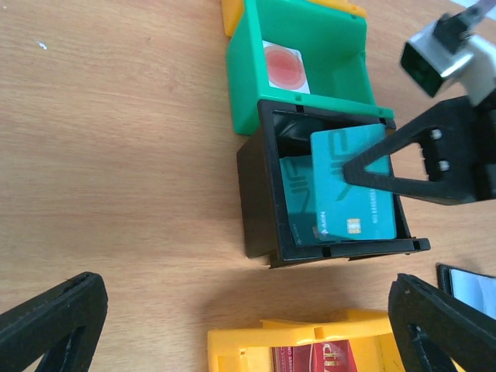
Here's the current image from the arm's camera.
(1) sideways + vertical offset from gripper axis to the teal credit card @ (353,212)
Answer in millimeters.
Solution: right: 77 millimeters, then down: 45 millimeters
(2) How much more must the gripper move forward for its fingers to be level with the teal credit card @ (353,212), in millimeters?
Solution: 122 millimeters
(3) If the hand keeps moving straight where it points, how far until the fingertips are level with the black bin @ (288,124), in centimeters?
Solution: 18 centimeters
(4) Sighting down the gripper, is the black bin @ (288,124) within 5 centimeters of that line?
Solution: yes
